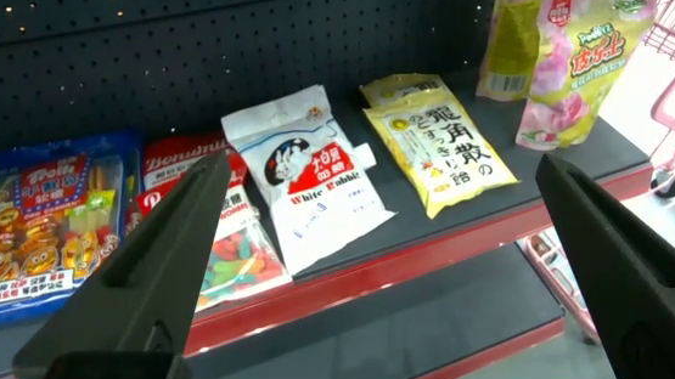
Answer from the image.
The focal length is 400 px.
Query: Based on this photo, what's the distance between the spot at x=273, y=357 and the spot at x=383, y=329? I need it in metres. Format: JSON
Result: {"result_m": 0.216}
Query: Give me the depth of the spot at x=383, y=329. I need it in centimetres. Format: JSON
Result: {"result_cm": 78.1}
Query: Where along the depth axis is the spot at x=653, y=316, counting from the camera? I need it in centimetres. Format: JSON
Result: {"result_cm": 7.4}
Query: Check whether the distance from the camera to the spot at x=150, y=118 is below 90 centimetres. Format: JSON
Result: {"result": true}
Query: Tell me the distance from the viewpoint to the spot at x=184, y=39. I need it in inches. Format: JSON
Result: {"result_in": 19.3}
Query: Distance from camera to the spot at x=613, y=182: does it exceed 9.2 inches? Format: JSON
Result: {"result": true}
